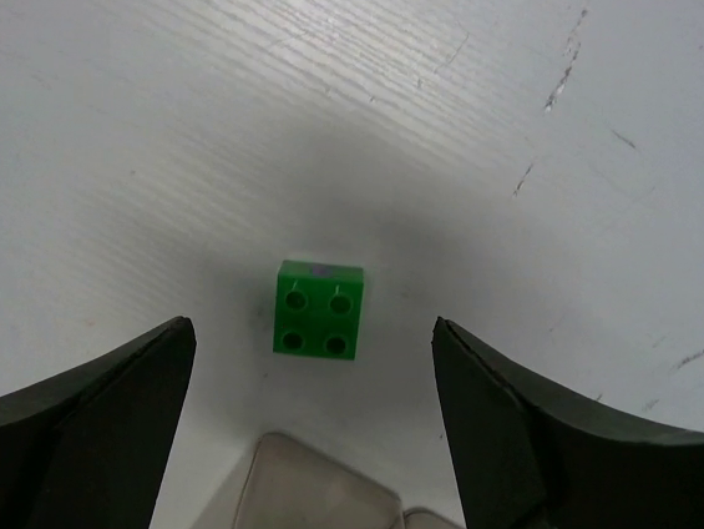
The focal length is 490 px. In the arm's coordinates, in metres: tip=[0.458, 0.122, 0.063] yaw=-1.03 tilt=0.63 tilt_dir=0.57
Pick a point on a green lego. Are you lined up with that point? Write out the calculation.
Green lego: pixel (320, 296)
Spot straight below the gripper: (317, 301)
Error right in the image ≈ 0.001 m
Error up in the image ≈ 0.002 m
Image right, in the arm's axes = (cos(yaw), sin(yaw)) = (cos(-1.03), sin(-1.03)) = (0.515, -0.857)
Image up, in the arm's axes = (-sin(yaw), cos(yaw)) = (0.857, 0.515)
Move = error right × image right + error up × image up = 0.001 × (0.515, -0.857) + 0.002 × (0.857, 0.515) = (0.002, 0.000) m
Goal = tip + move = (0.458, 0.122) + (0.002, 0.000) = (0.460, 0.122) m
Distance to move = √(0.002² + 0.000²) = 0.002 m
Lined up (within 0.02 m)? 0.002 < 0.02, so yes
